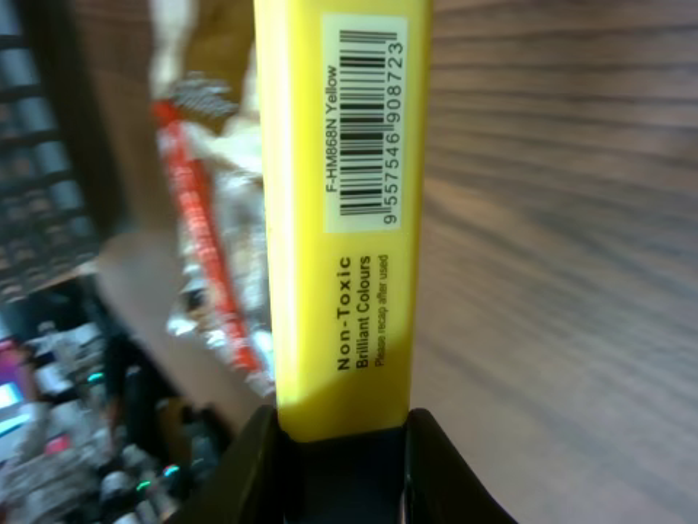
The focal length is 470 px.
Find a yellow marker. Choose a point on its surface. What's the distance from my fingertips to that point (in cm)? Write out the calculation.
Where the fingertips would meet: at (349, 433), depth ≈ 9.5 cm
Yellow marker: at (343, 48), depth ≈ 6.4 cm
Ahead = object depth - fingertip depth = 6.4 - 9.5 = -3.1 cm
Right of the fingertips ≈ -0.1 cm
Down from the fingertips ≈ -6.3 cm
Straight-line distance = sqrt(ahead^2 + right^2 + down^2) = sqrt((-3.1)^2 + (-0.1)^2 + (-6.3)^2) = 7.0 cm
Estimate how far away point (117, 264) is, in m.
0.622
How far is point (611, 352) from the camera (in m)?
0.141
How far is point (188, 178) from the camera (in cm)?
24.4
